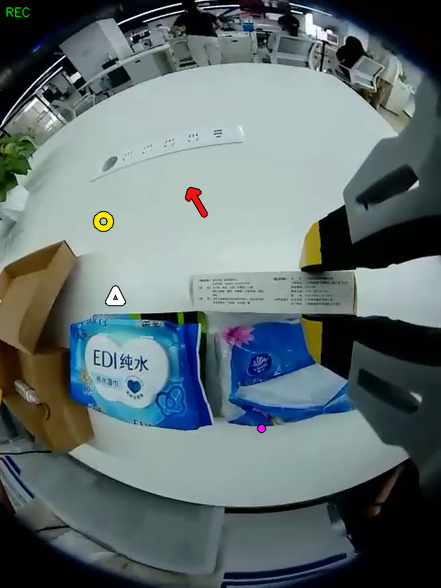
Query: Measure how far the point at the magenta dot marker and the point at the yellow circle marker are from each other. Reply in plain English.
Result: 35.3 centimetres or so.
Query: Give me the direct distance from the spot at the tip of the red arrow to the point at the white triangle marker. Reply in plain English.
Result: Best guess: 16.7 centimetres.
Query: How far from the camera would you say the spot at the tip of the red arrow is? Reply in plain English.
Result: Roughly 22.7 centimetres from the viewpoint.
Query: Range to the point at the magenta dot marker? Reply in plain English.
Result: That's 17.7 centimetres.
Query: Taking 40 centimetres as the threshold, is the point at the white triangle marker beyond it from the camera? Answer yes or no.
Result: no
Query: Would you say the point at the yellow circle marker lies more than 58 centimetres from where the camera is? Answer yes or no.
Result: no
